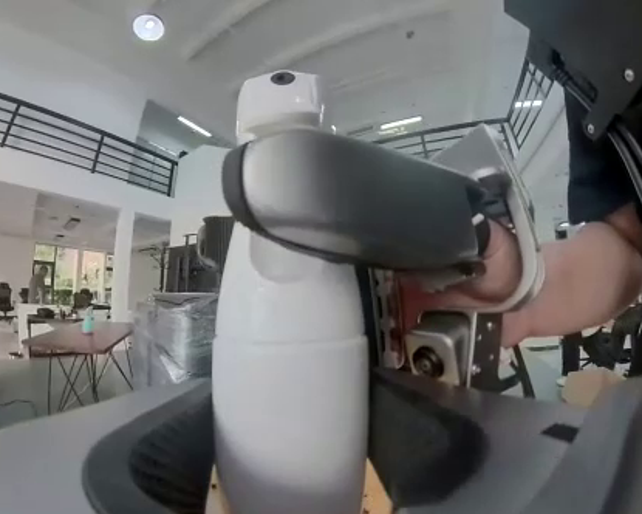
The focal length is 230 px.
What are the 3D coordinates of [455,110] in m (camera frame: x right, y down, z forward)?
(4.626, -4.791, 6.645)

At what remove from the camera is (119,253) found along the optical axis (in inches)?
147.03

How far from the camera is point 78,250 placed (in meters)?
6.06

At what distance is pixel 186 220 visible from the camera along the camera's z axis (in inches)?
178.19

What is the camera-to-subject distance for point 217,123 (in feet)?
20.25

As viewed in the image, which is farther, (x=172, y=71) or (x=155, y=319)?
(x=172, y=71)

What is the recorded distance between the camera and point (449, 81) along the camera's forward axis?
557.4cm

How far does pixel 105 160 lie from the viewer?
11.356 ft

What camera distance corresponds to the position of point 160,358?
1.30 m

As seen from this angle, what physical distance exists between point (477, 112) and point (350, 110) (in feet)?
13.38

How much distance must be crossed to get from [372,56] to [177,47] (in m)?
5.28

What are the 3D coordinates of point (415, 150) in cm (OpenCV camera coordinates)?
(214.6, -233.2, 485.6)

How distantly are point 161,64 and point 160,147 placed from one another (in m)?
2.95

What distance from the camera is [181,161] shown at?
4967mm

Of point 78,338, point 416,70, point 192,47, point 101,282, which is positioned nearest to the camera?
point 78,338

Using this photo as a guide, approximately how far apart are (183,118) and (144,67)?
72.65 inches

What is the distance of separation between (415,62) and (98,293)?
525.45 inches

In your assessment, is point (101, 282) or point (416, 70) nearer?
point (416, 70)

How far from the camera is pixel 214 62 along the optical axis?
5001 mm

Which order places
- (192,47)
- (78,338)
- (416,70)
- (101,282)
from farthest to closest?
1. (101,282)
2. (416,70)
3. (192,47)
4. (78,338)

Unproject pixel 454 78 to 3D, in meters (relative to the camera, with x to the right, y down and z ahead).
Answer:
(4.016, -5.075, 5.419)

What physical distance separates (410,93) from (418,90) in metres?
0.26

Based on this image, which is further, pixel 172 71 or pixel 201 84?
pixel 201 84
